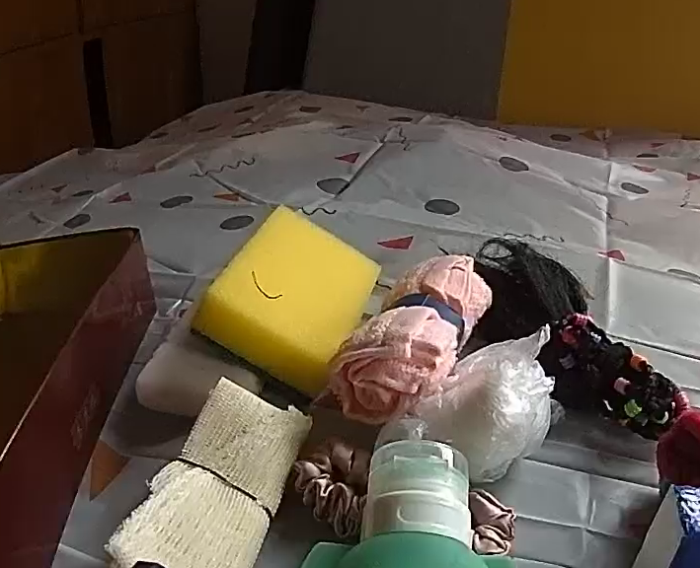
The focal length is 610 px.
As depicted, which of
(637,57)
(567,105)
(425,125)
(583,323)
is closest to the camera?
(583,323)

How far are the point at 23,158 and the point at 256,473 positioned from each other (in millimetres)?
1157

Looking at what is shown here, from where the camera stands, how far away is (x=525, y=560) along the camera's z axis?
0.200 meters

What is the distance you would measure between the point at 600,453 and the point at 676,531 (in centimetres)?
9.4

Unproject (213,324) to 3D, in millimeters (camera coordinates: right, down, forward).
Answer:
(-60, 17, 265)

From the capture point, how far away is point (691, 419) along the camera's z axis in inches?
8.09

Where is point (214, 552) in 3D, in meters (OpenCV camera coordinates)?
(-0.046, 0.085, 0.181)

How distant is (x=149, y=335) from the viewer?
13.50 inches

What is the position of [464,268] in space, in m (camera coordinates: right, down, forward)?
(0.060, -0.009, 0.320)

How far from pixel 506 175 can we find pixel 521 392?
0.403 m

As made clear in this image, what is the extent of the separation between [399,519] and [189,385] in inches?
5.31

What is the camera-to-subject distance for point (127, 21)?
1273 millimetres

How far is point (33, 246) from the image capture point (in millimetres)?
359

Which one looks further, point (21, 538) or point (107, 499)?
point (107, 499)

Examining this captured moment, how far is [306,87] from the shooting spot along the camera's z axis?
43.35 inches

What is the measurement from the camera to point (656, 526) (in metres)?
0.173

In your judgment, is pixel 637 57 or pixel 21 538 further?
pixel 637 57

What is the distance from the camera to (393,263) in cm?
41.5

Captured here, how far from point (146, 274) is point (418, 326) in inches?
7.26

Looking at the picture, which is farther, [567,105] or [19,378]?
[567,105]

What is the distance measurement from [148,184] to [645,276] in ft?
1.543

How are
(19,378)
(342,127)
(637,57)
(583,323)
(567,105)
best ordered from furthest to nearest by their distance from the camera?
(567,105)
(637,57)
(342,127)
(19,378)
(583,323)

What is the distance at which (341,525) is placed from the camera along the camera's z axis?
20.6 cm
